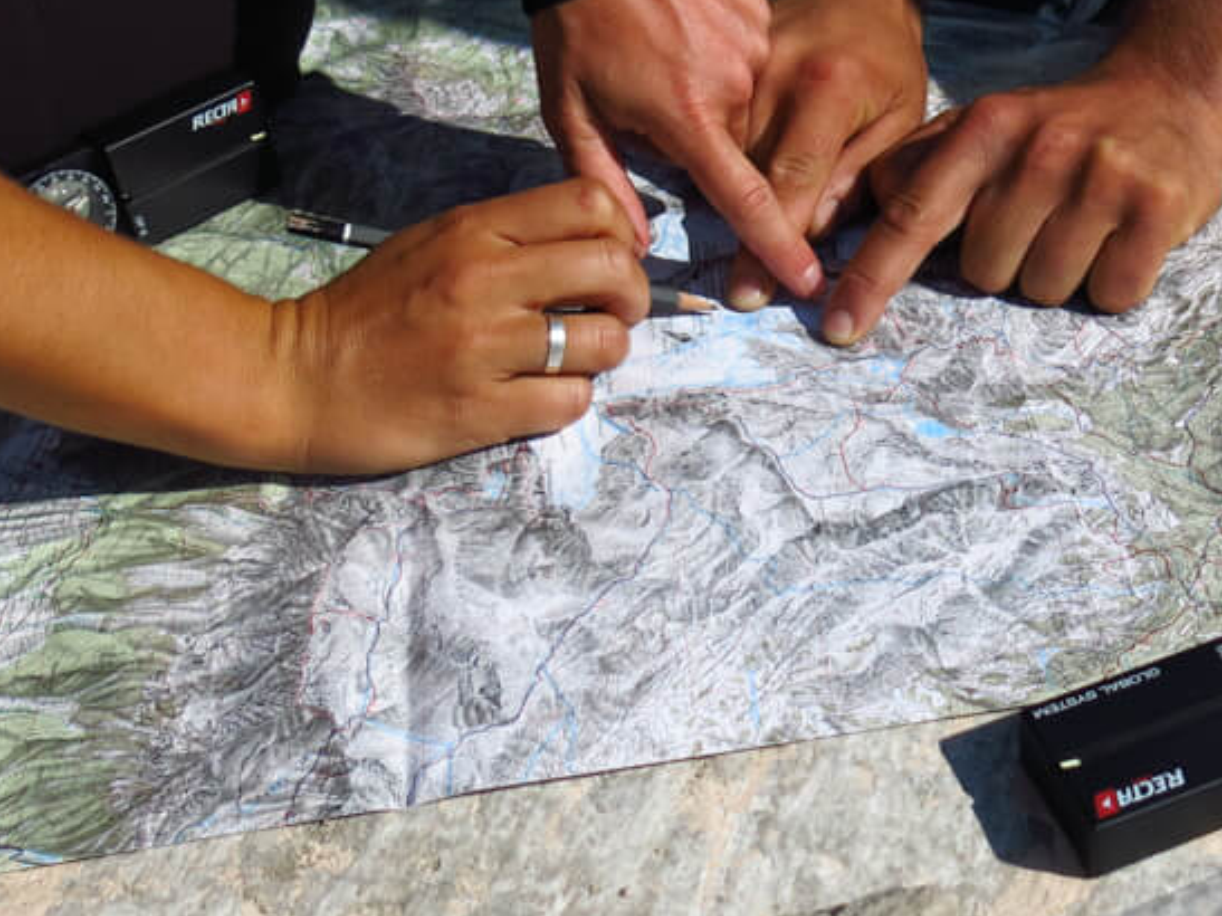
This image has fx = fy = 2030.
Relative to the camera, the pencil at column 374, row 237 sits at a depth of 61.1 cm.
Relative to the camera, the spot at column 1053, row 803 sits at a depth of 48.0 cm.
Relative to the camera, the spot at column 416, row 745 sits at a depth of 49.0 cm.
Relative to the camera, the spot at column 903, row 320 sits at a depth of 60.1 cm.
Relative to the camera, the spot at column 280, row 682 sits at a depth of 50.2 cm.
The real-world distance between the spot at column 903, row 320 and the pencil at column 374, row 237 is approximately 16.1 cm.
